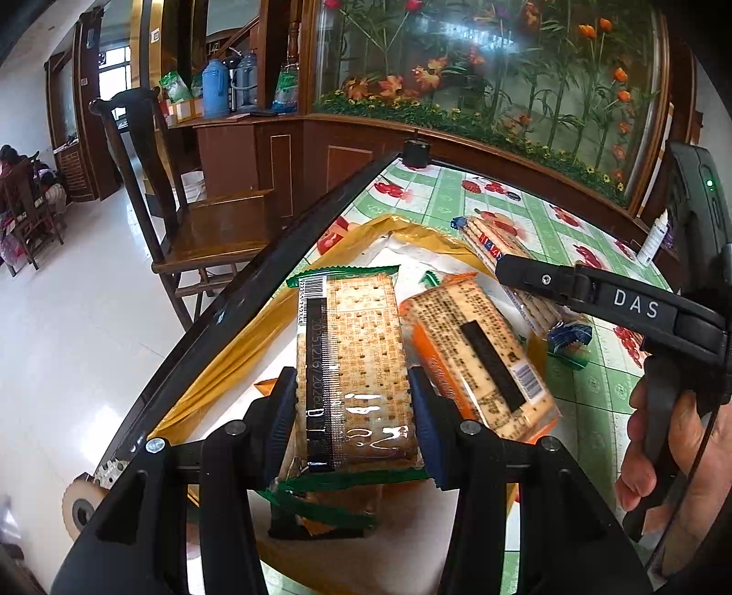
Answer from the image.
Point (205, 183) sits 55 in from the camera.
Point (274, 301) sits 7 in from the camera.
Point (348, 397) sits 4 in from the camera.
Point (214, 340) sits 8 in from the camera.
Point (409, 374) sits 4 in from the camera.
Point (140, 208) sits 22 in from the camera.
